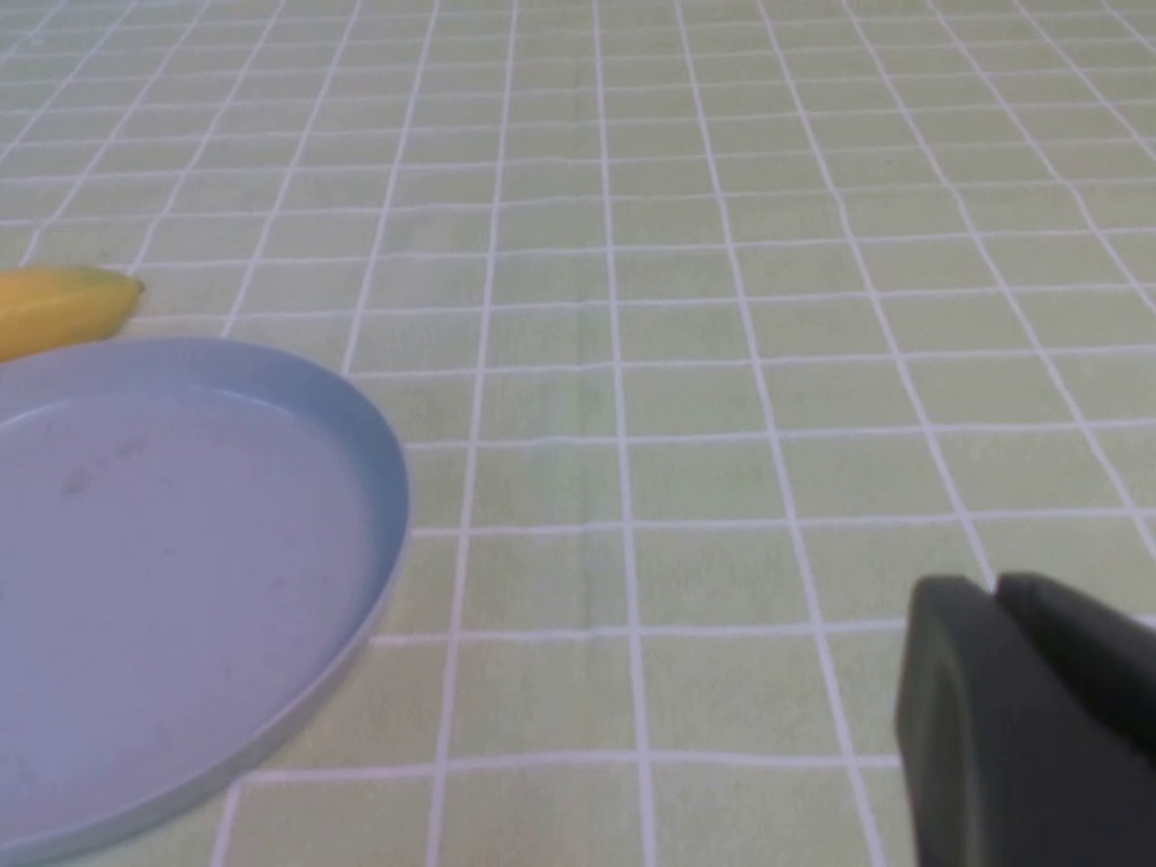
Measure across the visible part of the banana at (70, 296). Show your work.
Physical size: about 2.6 cm
Edges: (69, 268), (72, 344)
Apparent size = sqrt((72 - 69)^2 + (344 - 268)^2) = 76 px
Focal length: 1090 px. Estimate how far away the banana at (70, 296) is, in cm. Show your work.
Depth = focal length * physical size / apparent size = 1090 * 2.6 / 76 = 37.3 cm
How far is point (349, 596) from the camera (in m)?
0.304
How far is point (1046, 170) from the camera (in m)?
0.481
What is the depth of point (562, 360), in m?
0.388
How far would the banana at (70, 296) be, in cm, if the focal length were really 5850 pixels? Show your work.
Depth = focal length * physical size / apparent size = 5850 * 2.6 / 76 = 200.1 cm
